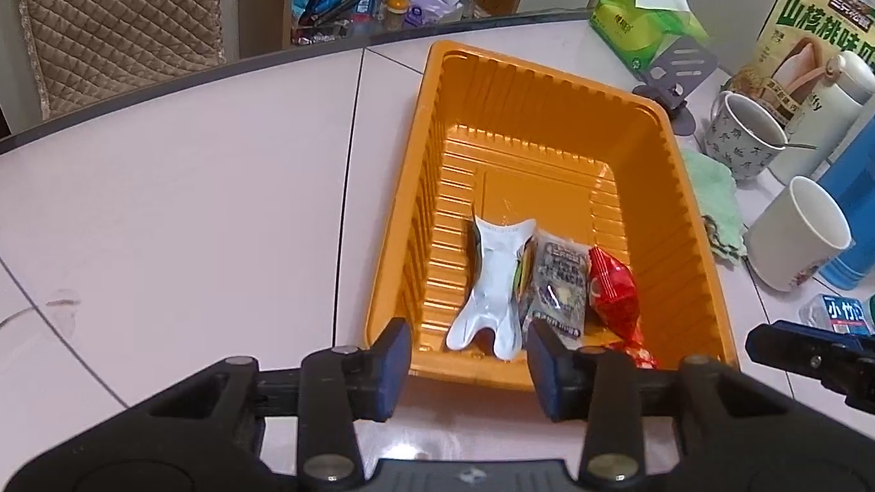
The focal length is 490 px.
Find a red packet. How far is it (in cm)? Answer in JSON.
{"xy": [615, 291], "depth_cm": 29.3}
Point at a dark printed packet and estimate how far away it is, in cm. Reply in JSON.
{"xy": [557, 283], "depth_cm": 30.8}
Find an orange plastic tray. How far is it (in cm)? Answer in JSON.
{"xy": [550, 105], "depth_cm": 40.4}
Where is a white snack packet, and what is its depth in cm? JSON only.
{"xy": [494, 280], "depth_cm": 29.6}
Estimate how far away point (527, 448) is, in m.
0.260
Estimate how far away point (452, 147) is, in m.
0.397
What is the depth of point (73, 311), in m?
0.224
